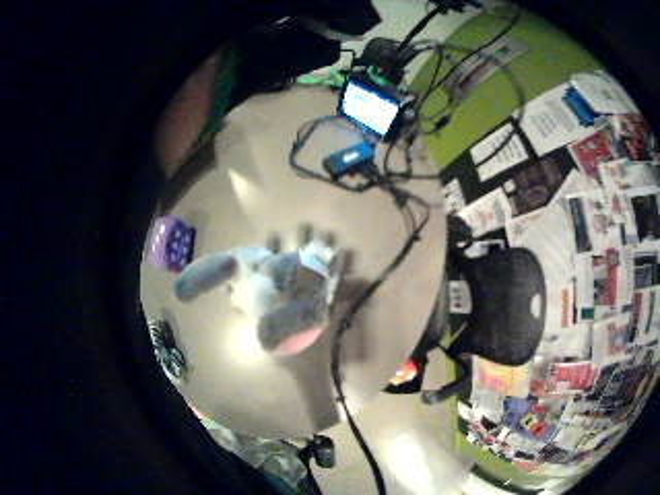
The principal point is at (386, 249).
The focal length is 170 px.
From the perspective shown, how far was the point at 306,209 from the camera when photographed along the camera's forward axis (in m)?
0.21

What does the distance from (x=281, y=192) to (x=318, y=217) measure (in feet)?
0.23

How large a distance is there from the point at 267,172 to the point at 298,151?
2.35 inches

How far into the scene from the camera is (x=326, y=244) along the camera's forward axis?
0.709ft

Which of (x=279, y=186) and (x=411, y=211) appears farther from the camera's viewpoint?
(x=411, y=211)

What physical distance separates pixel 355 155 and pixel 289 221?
13.7cm

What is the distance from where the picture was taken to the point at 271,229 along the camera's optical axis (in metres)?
0.19

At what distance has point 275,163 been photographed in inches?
7.87

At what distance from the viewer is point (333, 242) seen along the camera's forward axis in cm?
22.0

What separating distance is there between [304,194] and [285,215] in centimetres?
4.0

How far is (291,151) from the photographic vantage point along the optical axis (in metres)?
0.21

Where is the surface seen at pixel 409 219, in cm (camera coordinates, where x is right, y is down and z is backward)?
(3.6, -4.9, -27.1)

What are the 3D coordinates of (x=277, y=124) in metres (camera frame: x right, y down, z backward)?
(-0.196, -0.223, -0.203)

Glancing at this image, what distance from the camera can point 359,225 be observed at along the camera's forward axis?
0.781 feet

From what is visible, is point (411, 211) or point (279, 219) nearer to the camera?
point (279, 219)

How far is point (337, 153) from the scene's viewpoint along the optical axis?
222 mm

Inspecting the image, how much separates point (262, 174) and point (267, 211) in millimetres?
64

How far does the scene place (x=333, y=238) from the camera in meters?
0.22

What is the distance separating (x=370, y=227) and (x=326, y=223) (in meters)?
0.06

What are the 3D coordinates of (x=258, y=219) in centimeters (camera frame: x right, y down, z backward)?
(-17.4, -4.1, -18.4)
